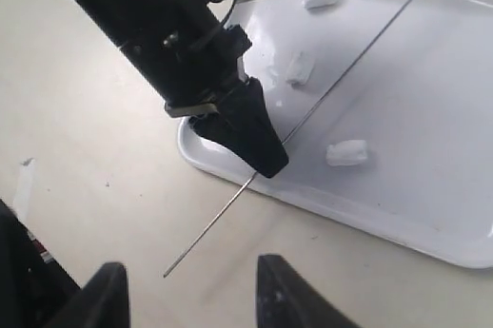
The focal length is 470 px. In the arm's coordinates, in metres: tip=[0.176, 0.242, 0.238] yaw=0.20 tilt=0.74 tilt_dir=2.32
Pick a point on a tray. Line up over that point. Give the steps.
Tray: pixel (427, 148)
Spot straight below the gripper: (332, 297)
Offset right in the image ~ 0.072 m
Offset up in the image ~ 0.105 m
Image right, in the arm's axes = (cos(yaw), sin(yaw)) = (cos(0.20), sin(0.20)) = (0.980, 0.199)
Image up, in the arm's axes = (-sin(yaw), cos(yaw)) = (-0.199, 0.980)
Move = offset right * image right + offset up * image up = 0.072 * (0.980, 0.199) + 0.105 * (-0.199, 0.980) = (0.050, 0.117) m
Target = tip + move = (0.176, 0.242) + (0.050, 0.117) = (0.226, 0.359) m
Distance to move = sqrt(0.050**2 + 0.117**2) = 0.127 m
Lined up already (within 0.02 m)? 0.127 >= 0.02, so no
